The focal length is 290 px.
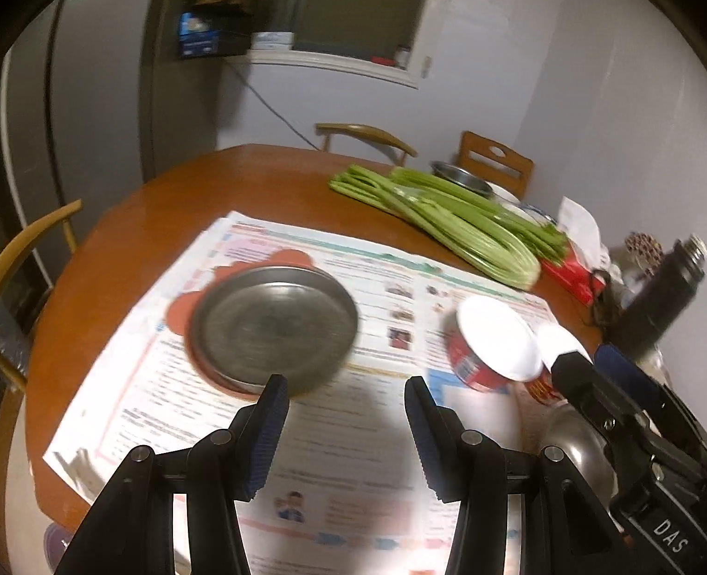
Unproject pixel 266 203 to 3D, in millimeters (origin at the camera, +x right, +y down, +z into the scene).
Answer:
(-141, -139, 441)

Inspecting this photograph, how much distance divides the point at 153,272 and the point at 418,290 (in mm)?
329

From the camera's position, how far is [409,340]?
29.2 cm

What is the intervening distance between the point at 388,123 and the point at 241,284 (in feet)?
4.275

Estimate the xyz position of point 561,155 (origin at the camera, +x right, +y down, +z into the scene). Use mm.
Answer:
(934, -617, 940)

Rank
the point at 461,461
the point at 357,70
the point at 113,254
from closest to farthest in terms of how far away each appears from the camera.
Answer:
the point at 461,461 < the point at 113,254 < the point at 357,70

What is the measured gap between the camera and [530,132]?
44.21 inches

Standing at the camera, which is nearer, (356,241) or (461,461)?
(461,461)

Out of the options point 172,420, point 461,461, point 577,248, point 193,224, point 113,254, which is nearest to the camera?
point 461,461

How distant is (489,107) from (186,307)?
1.594 meters

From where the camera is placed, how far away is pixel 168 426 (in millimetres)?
170

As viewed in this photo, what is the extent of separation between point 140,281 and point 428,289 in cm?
35.8

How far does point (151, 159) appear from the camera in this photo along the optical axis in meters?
0.688

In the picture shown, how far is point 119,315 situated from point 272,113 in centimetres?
129.6

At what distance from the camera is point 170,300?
25.7cm

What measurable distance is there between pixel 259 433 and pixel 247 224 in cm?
35.9

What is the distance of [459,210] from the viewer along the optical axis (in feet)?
1.493

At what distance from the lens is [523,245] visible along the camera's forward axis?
39.9 centimetres

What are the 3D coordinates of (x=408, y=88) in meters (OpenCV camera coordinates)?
(0.266, -0.961, 1.118)

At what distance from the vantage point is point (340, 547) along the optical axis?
13.6 cm

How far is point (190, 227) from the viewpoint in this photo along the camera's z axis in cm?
35.6

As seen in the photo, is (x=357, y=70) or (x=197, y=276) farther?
(x=357, y=70)

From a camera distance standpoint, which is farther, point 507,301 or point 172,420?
point 507,301
